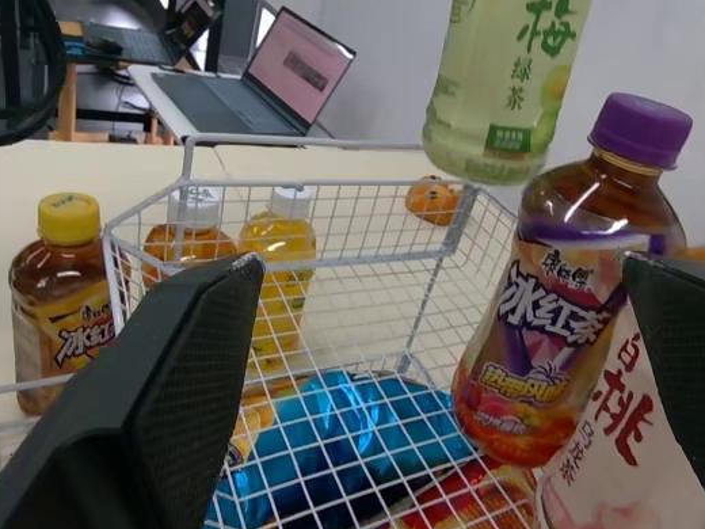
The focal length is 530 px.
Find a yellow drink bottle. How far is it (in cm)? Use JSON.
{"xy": [281, 233], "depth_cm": 37.1}
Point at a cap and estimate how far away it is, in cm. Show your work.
Pixel: (641, 129)
Edges: (601, 114), (682, 145)
Apparent size = √((682 − 601)² + (145 − 114)²) = 87 px
Real size ≈ 3.1 cm
Depth = focal length × real size ÷ apparent size = 530 × 3.1 ÷ 87 = 18.9 cm
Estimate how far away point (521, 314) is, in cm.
22.1
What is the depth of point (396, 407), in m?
0.302
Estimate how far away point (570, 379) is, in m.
0.220
